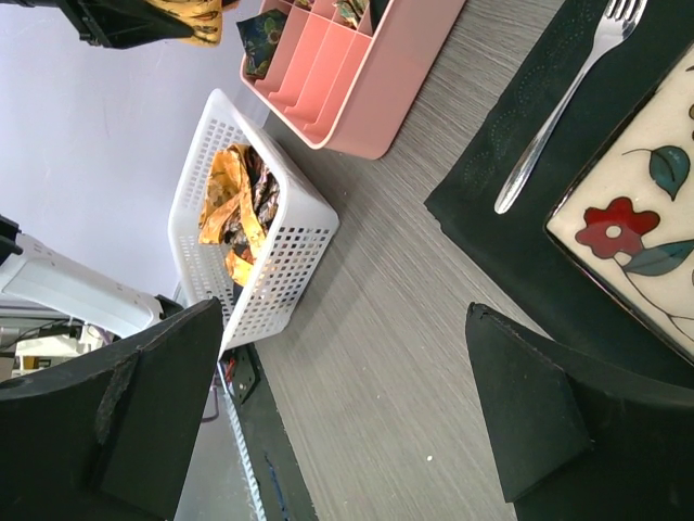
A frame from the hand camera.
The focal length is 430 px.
estimated depth of pixel (2, 111): 24 in
deeper object, pixel (656, 497) vs pixel (613, 216): pixel (613, 216)
pixel (351, 104) observed depth: 16 in
closer to viewer pixel (401, 432) vs pixel (644, 39): pixel (644, 39)
pixel (526, 428) depth (from camera): 4 in
